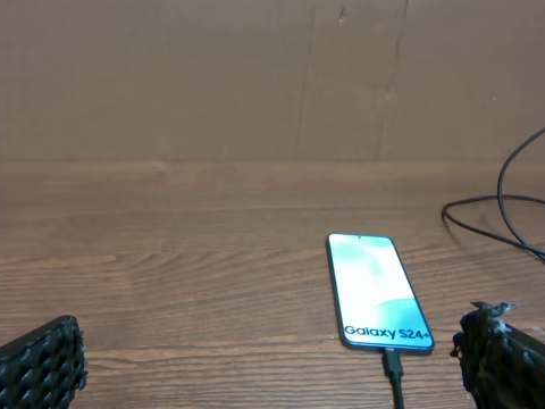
From the viewpoint of this photo, the spot at x=149, y=300 is 0.33 m away.
Between the spot at x=189, y=201 and the spot at x=154, y=269, the greater distance from the camera belongs to the spot at x=189, y=201.
Depth comparison of the spot at x=177, y=108 and the spot at x=477, y=381: the farther is the spot at x=177, y=108.
The z-distance from the camera to the spot at x=26, y=152 is 0.56 m.
Seen from the camera, the spot at x=162, y=320 lies at a depth of 0.31 m.
The actual distance between the spot at x=154, y=269 and the spot at x=26, y=152 is close to 0.36 m.
